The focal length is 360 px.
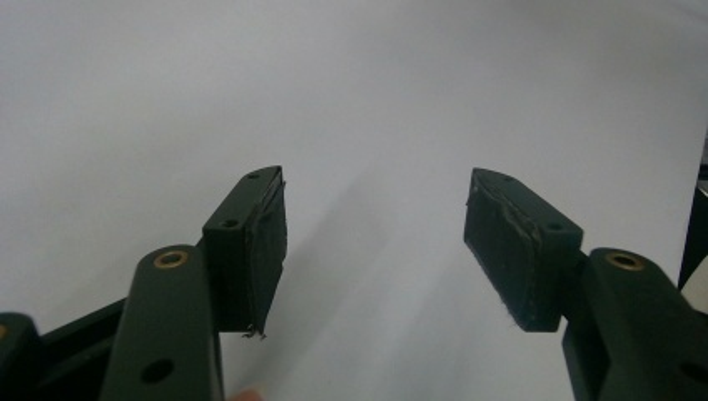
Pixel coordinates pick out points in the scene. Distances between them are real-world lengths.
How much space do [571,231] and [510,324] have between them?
0.084 metres

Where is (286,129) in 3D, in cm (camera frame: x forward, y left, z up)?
(16.1, 3.0, 3.2)

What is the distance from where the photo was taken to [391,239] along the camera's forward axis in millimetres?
149

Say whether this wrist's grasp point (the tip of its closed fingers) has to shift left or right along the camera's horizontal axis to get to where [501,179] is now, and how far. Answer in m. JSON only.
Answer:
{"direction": "right", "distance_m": 0.036}

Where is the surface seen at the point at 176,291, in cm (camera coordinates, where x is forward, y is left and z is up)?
(6.4, 3.2, -1.6)

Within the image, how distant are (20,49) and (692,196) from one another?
34.3cm

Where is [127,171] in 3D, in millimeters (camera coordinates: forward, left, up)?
(135, 85, 11)

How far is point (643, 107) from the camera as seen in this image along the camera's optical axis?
0.237 meters

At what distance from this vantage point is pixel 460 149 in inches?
7.12

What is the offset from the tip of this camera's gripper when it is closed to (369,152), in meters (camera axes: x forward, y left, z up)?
(0.059, -0.002, 0.017)

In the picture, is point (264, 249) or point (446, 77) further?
point (446, 77)

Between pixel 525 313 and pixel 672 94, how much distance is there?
271 millimetres

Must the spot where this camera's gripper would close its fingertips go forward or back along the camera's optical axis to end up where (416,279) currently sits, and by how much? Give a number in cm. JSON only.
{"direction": "forward", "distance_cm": 3.6}

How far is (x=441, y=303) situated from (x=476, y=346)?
0.020 m

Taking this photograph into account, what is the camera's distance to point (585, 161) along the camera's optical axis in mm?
200

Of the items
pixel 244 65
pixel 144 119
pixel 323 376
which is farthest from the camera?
pixel 244 65

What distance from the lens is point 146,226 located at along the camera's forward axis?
0.128m

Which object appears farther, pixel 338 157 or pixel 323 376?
pixel 338 157

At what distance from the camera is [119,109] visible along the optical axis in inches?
5.75

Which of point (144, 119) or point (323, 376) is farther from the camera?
point (144, 119)

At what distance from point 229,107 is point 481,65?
148 millimetres

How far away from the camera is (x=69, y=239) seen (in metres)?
0.120

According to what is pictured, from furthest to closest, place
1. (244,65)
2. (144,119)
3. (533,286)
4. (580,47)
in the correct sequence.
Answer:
(580,47), (244,65), (144,119), (533,286)

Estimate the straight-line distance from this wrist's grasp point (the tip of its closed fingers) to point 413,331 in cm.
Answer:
6.2

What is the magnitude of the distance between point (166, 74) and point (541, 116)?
0.649ft

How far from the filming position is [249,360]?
11.7 centimetres

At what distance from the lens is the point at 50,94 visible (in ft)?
0.466
